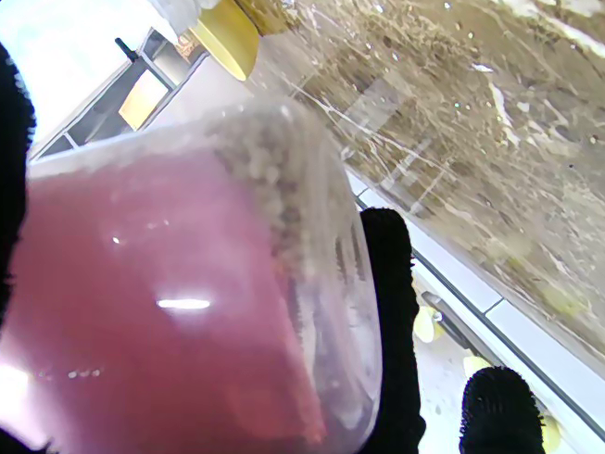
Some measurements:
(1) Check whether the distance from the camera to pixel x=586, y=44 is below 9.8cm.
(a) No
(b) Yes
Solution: (a) No
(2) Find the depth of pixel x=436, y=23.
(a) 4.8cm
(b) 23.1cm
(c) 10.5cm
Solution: (b) 23.1cm
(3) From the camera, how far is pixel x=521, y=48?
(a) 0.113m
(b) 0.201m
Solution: (b) 0.201m
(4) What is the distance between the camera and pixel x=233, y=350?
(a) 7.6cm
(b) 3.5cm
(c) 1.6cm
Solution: (a) 7.6cm
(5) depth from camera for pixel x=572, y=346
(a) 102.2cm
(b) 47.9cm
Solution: (b) 47.9cm
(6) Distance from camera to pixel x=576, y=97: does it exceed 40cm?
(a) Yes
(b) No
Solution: (b) No
